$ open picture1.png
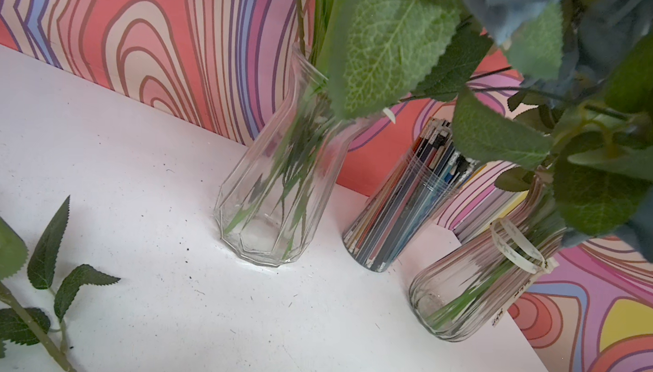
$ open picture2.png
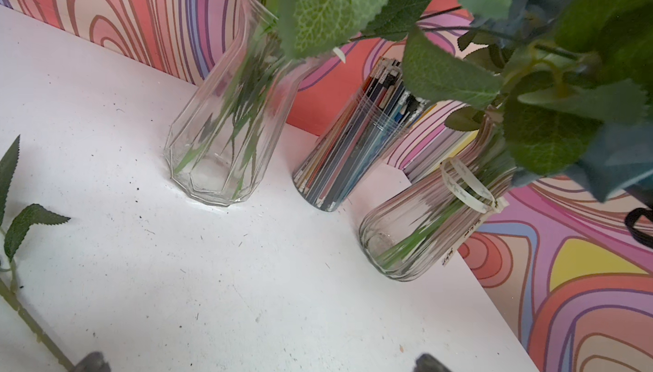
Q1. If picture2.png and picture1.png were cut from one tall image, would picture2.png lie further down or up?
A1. down

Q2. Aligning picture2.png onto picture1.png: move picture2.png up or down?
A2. down

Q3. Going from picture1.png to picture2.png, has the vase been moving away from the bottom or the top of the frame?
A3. the bottom

